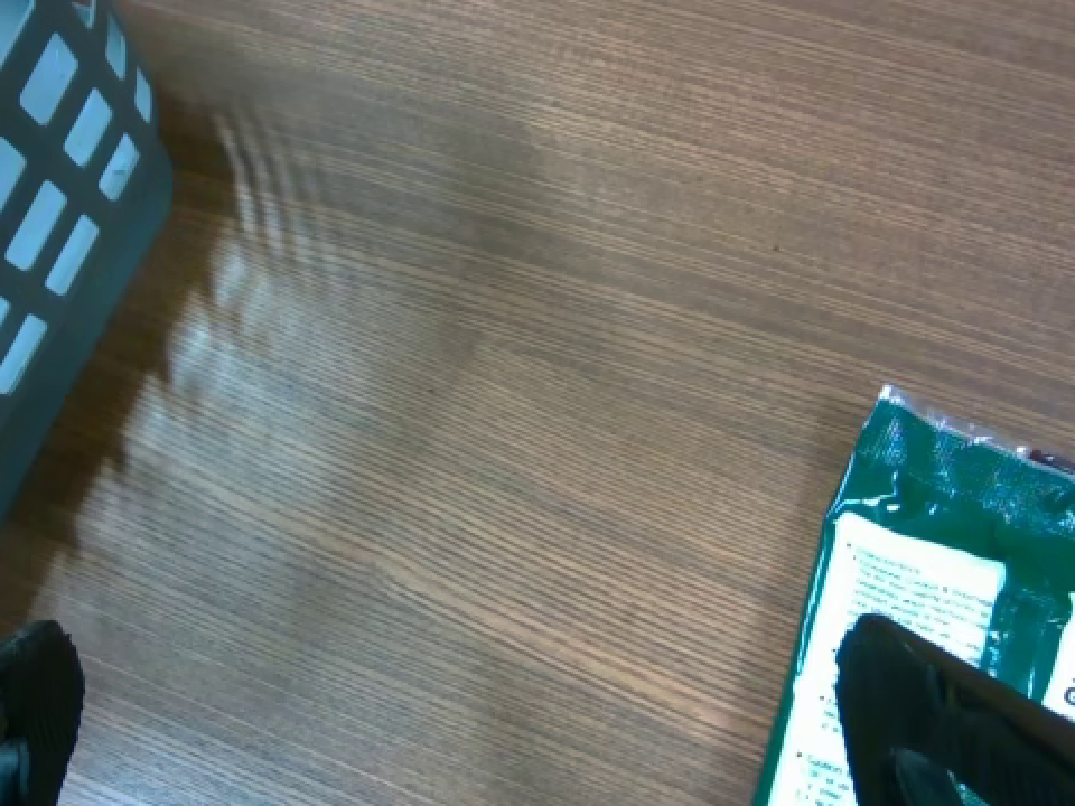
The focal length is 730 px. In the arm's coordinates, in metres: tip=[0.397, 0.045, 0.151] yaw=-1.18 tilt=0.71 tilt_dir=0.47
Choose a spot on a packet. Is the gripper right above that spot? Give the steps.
Packet: at (993, 545)
Spot straight below the gripper: (488, 619)
Gap right in the picture ≈ 0.164 m
Gap up in the picture ≈ 0.025 m
Picture right, in the arm's axes = (cos(yaw), sin(yaw)) = (cos(-1.18), sin(-1.18)) = (0.381, -0.925)
Picture up, in the arm's axes = (-sin(yaw), cos(yaw)) = (0.925, 0.381)
Move = gap right × picture right + gap up × picture up = 0.164 × (0.381, -0.925) + 0.025 × (0.925, 0.381) = (0.086, -0.142) m
Target = tip + move = (0.397, 0.045) + (0.086, -0.142) = (0.483, -0.097) m
Distance to move = √(0.086² + (-0.142)²) = 0.166 m
Lined up (within 0.02 m)? 0.166 ≥ 0.02, so no
